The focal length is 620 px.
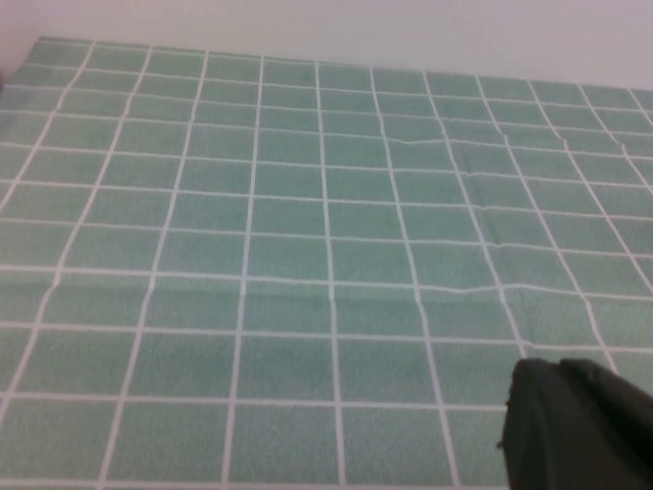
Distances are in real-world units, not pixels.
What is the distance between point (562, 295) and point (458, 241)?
0.223 ft

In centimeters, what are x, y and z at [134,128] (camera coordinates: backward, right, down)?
(-46.2, -13.8, -9.3)

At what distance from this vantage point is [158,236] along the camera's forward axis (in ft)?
1.207

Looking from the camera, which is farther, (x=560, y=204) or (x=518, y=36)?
(x=518, y=36)

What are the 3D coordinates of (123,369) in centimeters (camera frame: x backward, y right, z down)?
(-29.3, -9.2, 5.5)

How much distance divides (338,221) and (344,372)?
12.0 cm

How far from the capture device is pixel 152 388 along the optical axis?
0.286 m

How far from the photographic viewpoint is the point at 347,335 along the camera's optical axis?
0.319m

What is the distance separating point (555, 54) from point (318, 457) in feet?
1.521

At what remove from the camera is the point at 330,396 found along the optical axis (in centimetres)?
28.9

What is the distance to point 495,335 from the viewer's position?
0.326 metres

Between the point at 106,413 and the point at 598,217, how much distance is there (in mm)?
328

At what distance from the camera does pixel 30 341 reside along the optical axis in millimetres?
302

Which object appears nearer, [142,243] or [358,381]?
[358,381]

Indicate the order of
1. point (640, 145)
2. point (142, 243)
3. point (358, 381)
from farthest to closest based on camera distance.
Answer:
point (640, 145) → point (142, 243) → point (358, 381)

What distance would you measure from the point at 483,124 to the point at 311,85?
14.9 centimetres

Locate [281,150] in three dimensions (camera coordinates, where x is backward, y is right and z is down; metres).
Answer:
(-0.453, -0.028, -0.075)

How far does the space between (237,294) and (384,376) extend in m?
0.092

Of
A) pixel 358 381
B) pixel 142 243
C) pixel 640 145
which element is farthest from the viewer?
pixel 640 145

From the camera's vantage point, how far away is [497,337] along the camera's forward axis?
32.5cm

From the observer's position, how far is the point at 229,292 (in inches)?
13.21

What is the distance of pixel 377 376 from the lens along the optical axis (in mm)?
300
